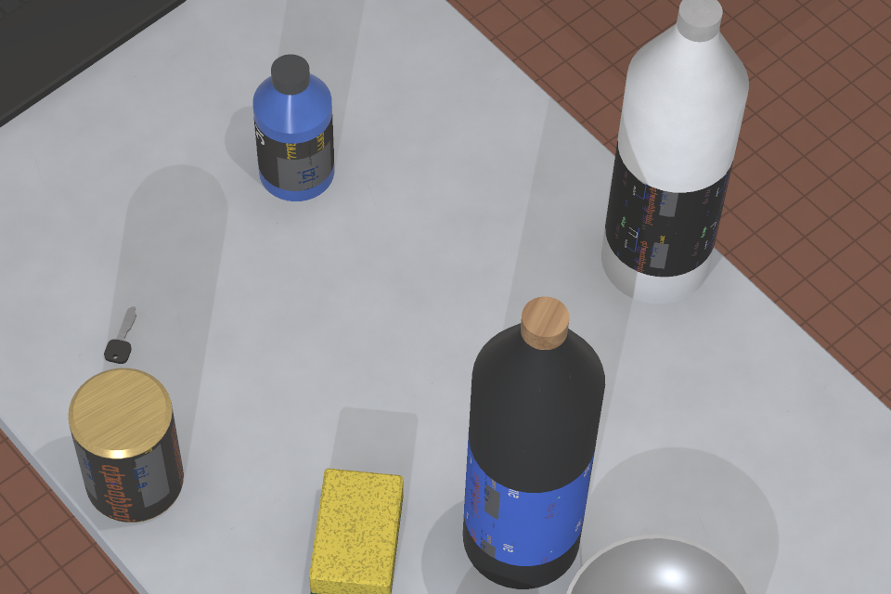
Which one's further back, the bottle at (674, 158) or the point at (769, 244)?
The point at (769, 244).
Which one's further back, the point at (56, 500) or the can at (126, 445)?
The point at (56, 500).
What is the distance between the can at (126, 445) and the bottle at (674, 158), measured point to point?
44 centimeters.
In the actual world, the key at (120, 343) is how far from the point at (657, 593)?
46 centimeters.
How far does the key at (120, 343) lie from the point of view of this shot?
172 centimeters.
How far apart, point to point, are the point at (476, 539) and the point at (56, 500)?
108 centimeters.
